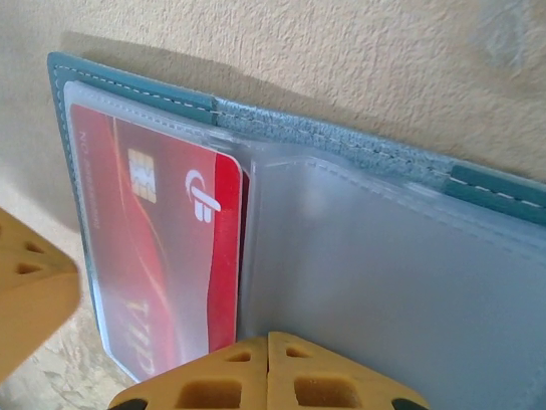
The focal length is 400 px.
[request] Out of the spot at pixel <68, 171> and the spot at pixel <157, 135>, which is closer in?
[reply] The spot at pixel <157, 135>, I think.
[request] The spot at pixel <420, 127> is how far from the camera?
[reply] Around 2.5 inches.
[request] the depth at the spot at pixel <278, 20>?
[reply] 2.7 inches.
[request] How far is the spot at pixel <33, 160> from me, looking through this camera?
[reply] About 5.5 inches from the camera.
